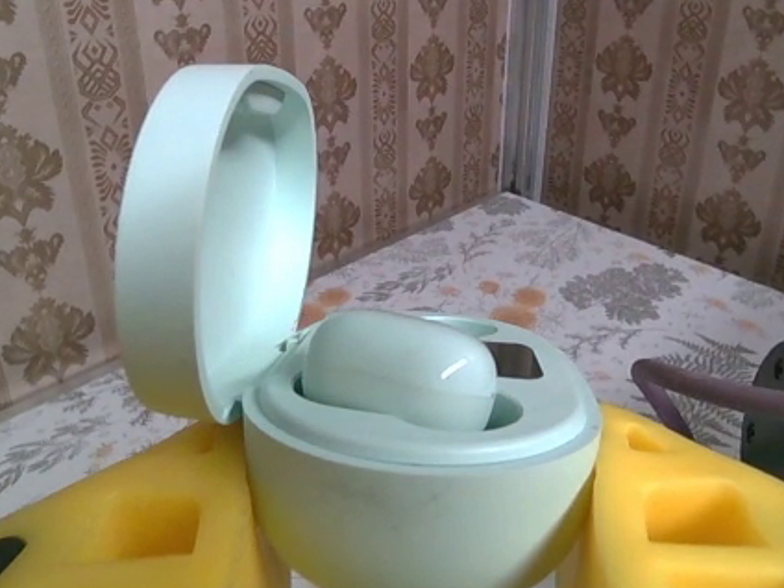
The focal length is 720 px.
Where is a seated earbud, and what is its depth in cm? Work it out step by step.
Pixel: (413, 370)
Edge pixels: (308, 346), (496, 389)
Size in the image = √((496 - 308)² + (389 - 346)²) = 193 px
Actual size ≈ 2.0 cm
Distance = focal length × actual size / size in the image = 720 × 2.0 / 193 = 7.5 cm
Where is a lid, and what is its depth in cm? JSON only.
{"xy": [200, 159], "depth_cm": 6.4}
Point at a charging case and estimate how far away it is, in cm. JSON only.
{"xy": [396, 514], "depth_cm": 6.2}
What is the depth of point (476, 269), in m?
0.699
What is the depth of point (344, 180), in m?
0.726
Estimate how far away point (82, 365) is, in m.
0.576
